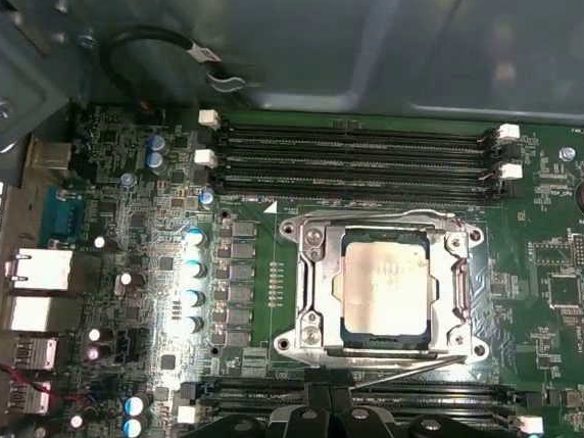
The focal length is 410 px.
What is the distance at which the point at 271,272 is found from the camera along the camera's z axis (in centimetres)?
20.0

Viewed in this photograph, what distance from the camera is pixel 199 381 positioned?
18.0 centimetres

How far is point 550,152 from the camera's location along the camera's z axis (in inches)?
8.43

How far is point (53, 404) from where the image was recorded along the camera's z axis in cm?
17.7

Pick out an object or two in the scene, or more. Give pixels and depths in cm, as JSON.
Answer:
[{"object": "cpu", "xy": [387, 289], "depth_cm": 19.1}, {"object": "metal-framed socket", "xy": [309, 289], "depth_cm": 19.4}, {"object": "green motherboard", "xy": [561, 247], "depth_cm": 20.3}]

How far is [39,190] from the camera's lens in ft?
0.63

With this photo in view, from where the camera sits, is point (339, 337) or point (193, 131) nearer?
point (339, 337)

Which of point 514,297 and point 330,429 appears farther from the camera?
point 514,297

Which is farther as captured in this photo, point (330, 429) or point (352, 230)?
point (352, 230)

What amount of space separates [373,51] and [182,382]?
0.16 metres

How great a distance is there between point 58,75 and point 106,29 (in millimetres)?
26

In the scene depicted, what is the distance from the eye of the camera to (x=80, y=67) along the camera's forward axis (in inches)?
6.77

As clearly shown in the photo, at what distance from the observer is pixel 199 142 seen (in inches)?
7.76

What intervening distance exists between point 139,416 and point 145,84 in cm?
15.7

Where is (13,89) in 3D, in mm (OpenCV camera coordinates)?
(-97, -45, 144)

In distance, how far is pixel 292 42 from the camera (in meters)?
0.17

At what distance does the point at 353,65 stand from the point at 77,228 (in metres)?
0.15

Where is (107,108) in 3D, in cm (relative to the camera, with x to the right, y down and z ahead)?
(-9.9, -5.9, 22.0)
